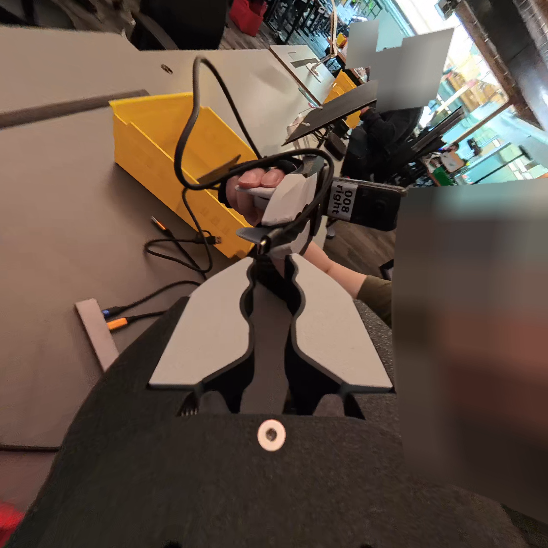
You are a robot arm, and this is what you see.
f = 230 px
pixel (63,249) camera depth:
305 mm
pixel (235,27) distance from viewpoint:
3404 mm
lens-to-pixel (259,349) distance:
413 mm
